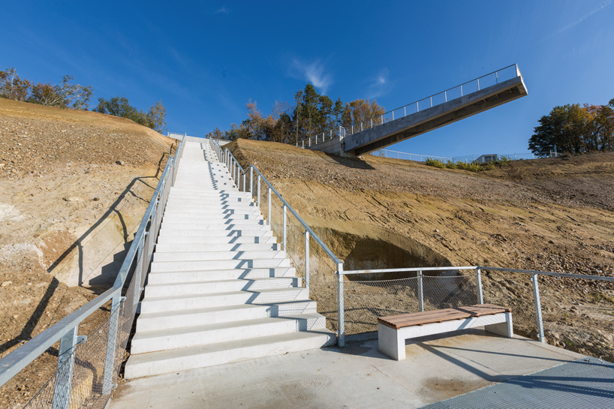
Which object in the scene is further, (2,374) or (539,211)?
(539,211)

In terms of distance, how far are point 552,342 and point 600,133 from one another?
4712 cm

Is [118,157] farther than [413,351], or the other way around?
[118,157]

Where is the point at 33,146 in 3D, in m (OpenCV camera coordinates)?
(-10.01, -2.11, 10.45)

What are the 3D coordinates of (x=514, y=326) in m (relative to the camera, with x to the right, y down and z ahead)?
(4.19, 2.46, 5.77)

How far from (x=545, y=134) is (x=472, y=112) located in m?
33.3

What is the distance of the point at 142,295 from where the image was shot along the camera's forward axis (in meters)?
4.32

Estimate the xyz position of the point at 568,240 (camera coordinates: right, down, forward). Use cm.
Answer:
(967, 133, 1055)

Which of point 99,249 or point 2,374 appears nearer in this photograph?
point 2,374

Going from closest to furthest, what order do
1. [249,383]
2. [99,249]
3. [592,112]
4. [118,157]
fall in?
[249,383] < [99,249] < [118,157] < [592,112]

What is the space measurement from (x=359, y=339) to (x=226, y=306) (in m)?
2.01

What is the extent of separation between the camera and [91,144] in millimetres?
11969

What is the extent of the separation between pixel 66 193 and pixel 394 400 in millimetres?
8644

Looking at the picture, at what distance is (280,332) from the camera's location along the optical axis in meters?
3.96

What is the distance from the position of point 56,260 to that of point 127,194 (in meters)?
3.07

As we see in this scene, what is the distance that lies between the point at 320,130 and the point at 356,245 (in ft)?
113

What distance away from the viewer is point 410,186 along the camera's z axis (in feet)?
51.5

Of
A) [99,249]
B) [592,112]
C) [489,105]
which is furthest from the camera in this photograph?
[592,112]

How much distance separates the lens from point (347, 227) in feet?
32.1

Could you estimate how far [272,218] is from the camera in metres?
9.09

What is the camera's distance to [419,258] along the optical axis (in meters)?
8.95

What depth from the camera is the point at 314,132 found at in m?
40.4

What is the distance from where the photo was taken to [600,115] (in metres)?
35.7
